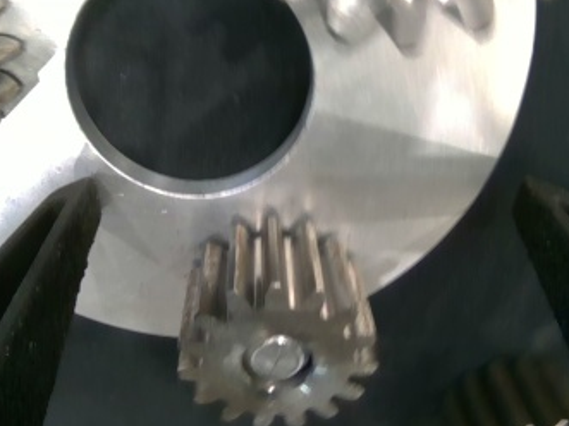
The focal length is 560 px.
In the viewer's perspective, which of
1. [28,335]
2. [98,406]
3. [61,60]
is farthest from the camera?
[98,406]

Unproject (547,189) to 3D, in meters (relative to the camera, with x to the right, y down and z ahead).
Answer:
(0.055, -0.005, 0.120)

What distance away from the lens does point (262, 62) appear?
0.113 m

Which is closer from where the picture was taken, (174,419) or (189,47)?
(189,47)

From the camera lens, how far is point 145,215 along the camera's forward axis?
4.87 inches

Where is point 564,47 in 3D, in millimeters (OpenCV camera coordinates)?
(56, -33, 115)

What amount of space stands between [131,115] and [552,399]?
0.133 metres

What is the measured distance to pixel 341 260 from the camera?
12.1 centimetres

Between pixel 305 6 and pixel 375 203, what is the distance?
44mm

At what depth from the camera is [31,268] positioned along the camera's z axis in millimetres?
90

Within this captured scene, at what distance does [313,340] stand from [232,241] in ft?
0.088

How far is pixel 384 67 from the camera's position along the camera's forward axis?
0.366 ft

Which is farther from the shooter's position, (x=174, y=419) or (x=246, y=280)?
(x=174, y=419)

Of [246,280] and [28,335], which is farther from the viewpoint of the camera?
[246,280]

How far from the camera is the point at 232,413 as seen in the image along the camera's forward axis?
0.404ft

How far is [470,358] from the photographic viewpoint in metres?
0.162

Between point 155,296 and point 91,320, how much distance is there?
2.2 cm

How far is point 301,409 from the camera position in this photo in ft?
0.405

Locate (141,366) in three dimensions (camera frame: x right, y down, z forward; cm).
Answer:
(-4.1, 4.4, 15.6)

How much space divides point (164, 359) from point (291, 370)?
0.053 m

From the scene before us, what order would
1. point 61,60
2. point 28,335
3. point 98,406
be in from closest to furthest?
point 28,335
point 61,60
point 98,406

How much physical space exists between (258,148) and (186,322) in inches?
1.57

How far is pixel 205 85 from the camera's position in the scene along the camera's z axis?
0.115 m
